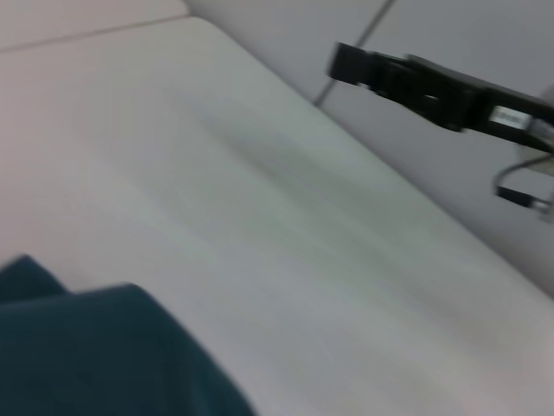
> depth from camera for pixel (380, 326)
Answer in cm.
43.5 centimeters
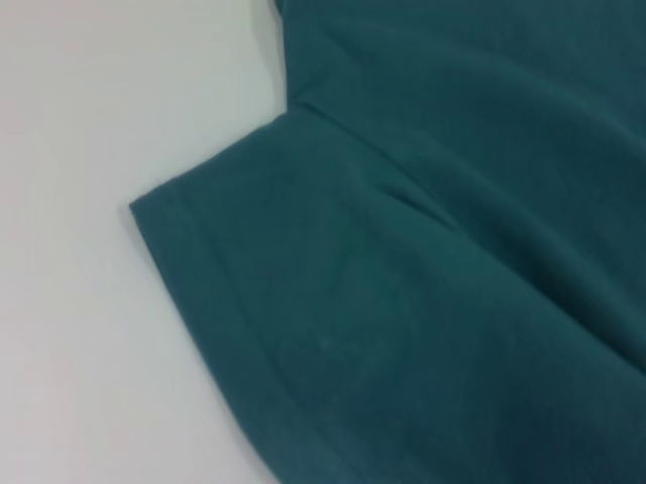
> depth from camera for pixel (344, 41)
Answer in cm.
27.9 centimeters
